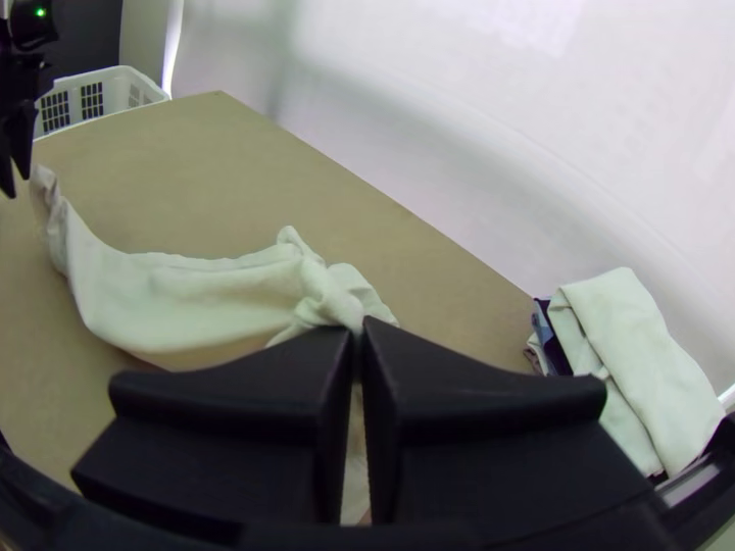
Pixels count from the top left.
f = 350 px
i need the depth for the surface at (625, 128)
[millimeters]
390 mm, roughly.

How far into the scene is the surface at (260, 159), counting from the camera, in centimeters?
Depth: 59.4 cm.

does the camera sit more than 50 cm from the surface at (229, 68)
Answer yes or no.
Yes

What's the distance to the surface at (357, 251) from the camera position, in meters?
It's about 0.507 m away.

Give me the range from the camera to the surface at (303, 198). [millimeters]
Roughly 555 mm.

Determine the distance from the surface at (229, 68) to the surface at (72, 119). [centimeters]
About 56.5 cm, straight-line.

